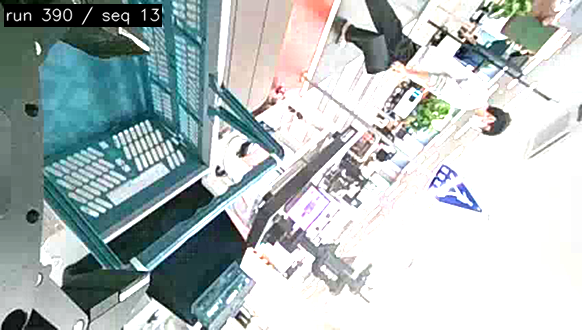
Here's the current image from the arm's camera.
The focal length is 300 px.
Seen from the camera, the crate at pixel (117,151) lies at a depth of 44.9 centimetres.
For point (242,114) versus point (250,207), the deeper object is point (250,207).
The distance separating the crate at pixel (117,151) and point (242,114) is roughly 23.6 centimetres.
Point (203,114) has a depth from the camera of 39.0 centimetres.
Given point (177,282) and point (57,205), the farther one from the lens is point (177,282).
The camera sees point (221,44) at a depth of 30.4 centimetres.
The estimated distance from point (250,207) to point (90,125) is 180.2 centimetres.
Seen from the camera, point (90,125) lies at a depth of 44.0 centimetres.
